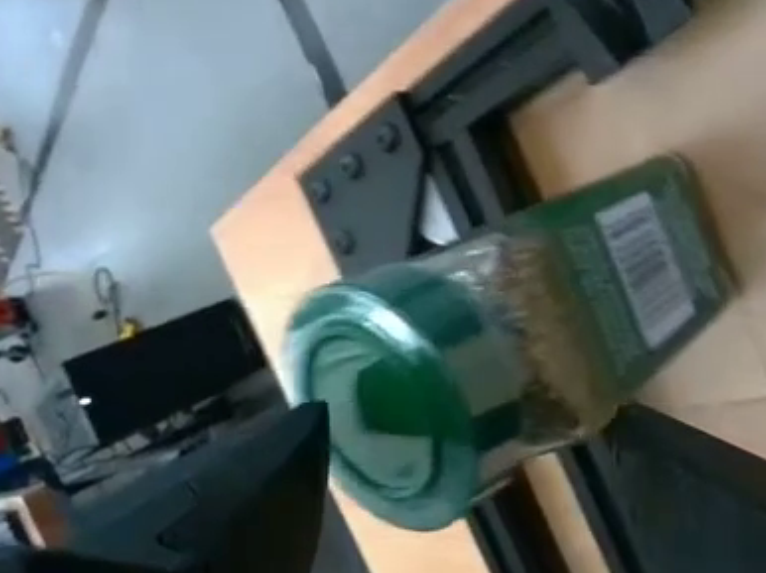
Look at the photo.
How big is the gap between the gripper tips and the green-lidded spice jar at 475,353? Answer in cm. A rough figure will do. roughly 2 cm
